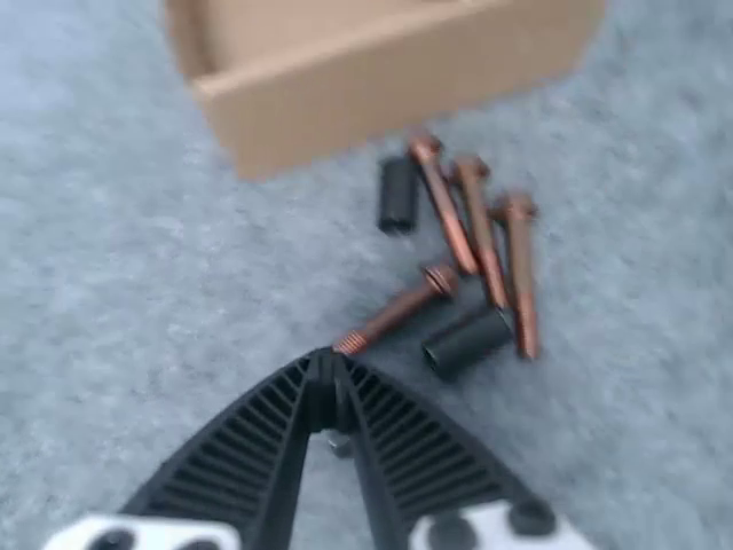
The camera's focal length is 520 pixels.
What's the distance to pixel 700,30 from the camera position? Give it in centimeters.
It's about 28.0 cm away.
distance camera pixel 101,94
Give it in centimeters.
Pixel 101,94 sits about 30.3 cm away.
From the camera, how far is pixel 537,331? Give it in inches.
Close to 8.6 in.
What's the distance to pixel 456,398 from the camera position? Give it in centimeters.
21.5 cm from the camera.
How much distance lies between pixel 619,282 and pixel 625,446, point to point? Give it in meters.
Around 0.069 m, point to point.
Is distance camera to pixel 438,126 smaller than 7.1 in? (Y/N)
N
